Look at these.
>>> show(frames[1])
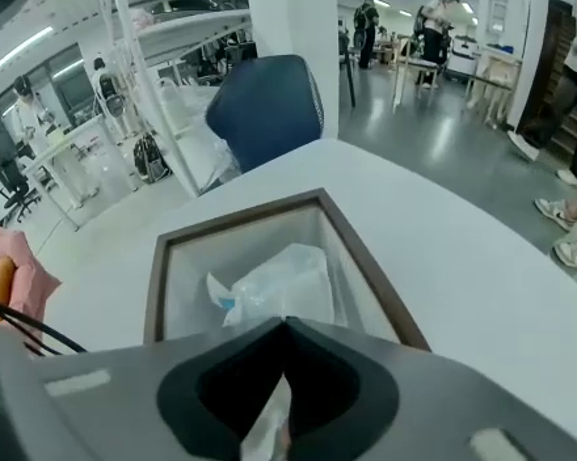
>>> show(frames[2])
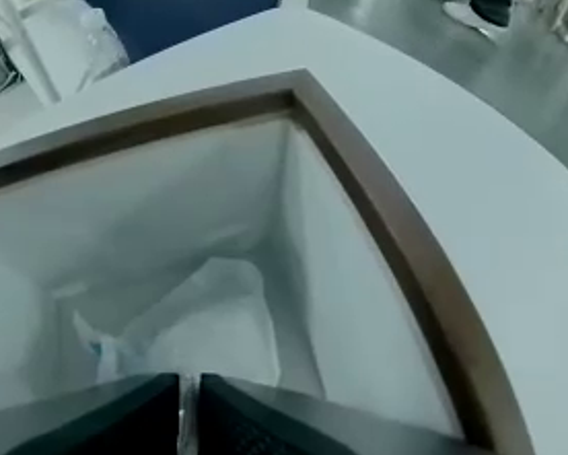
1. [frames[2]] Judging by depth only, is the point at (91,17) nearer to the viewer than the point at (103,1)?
Yep.
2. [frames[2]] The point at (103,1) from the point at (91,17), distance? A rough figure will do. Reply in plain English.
The distance of the point at (103,1) from the point at (91,17) is about 27 centimetres.
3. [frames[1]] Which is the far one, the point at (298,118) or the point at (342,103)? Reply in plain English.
When the point at (298,118) and the point at (342,103) are compared by camera distance, the farther is the point at (342,103).
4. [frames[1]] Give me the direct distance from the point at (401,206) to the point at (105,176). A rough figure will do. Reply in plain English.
Measured in 3D, the distance from the point at (401,206) to the point at (105,176) is 330 centimetres.
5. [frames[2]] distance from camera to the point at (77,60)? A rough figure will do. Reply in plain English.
Along the camera's viewing axis, the point at (77,60) is 64 centimetres out.
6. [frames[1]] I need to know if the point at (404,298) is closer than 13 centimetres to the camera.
Nope.
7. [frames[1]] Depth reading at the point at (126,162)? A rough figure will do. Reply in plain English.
From the lens, the point at (126,162) is about 171 centimetres away.
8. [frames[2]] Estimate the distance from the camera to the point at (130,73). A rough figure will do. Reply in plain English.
Along the camera's viewing axis, the point at (130,73) is 23 centimetres out.
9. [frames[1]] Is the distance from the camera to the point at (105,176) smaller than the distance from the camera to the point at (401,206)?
Nope.
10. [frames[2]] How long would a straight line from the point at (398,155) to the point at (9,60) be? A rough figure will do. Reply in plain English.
The point at (398,155) and the point at (9,60) are 203 centimetres apart.
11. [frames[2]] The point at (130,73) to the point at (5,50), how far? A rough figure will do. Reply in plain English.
A string stretched from the point at (130,73) to the point at (5,50) would measure 184 centimetres.
